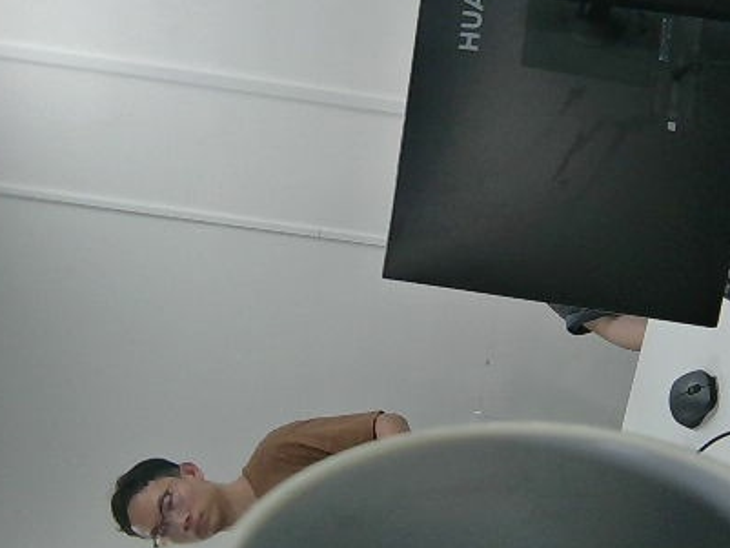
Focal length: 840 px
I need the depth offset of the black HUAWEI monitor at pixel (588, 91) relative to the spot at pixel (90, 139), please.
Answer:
-1.9 m.
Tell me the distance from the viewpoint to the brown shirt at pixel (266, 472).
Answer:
2.1 m.
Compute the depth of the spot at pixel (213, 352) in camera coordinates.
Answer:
2.8 m.
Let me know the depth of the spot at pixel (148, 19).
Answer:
2.6 m.
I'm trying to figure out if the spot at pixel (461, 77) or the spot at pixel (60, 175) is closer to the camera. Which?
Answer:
The spot at pixel (461, 77).
